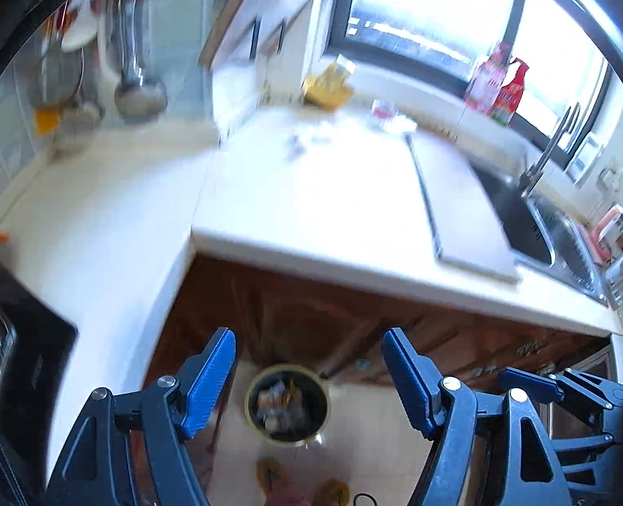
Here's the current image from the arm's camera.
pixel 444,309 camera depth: 0.300 m
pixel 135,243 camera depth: 0.240 m
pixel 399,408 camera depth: 0.826 m
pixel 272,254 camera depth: 0.271 m
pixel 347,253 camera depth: 0.272 m
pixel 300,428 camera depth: 0.683 m
